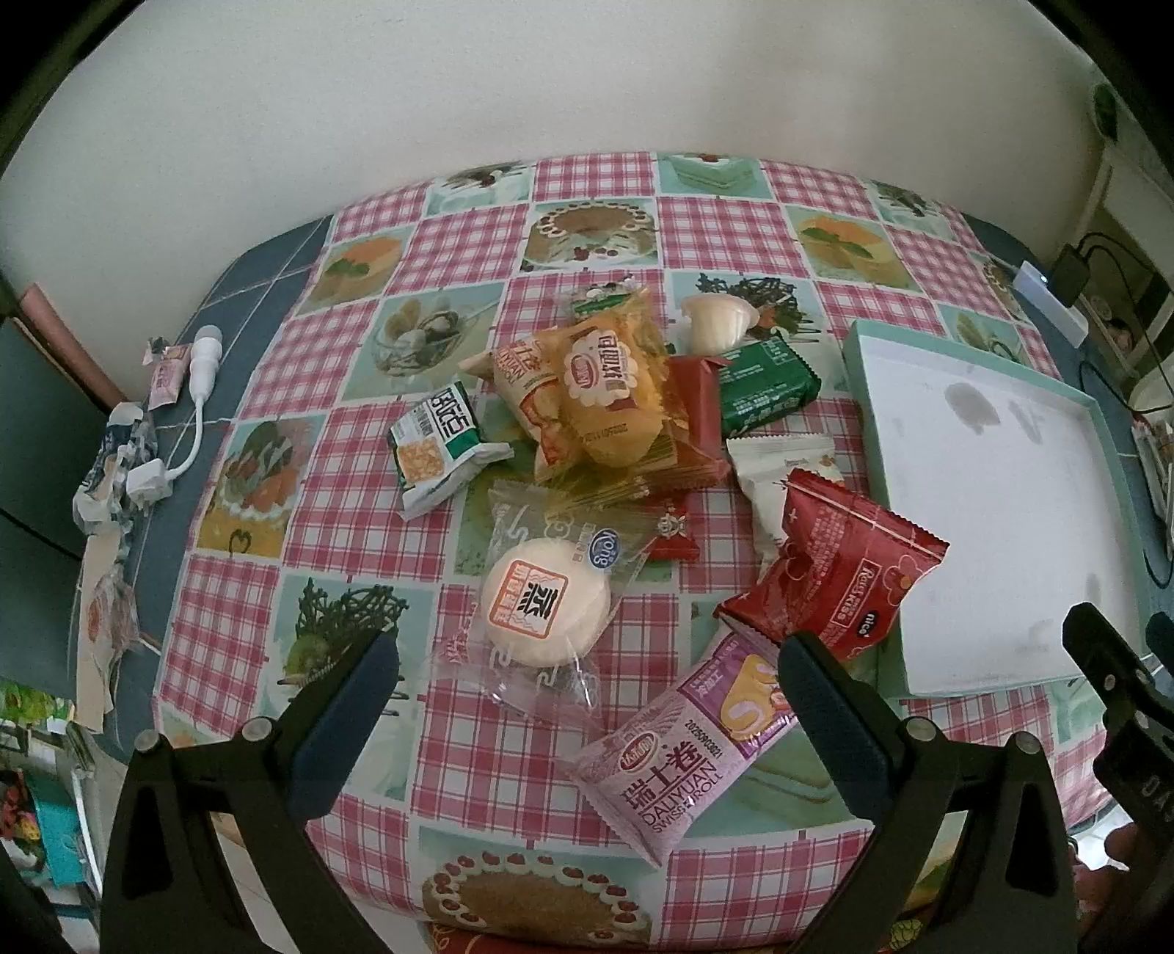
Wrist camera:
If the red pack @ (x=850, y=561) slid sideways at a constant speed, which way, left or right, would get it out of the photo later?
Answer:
Left.
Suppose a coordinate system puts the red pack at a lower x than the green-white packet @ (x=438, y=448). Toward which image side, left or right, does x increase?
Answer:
Left.
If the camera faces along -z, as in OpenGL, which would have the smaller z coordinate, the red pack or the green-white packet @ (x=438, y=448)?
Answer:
The green-white packet.
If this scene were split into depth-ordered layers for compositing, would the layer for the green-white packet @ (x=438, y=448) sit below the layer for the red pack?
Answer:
Yes.
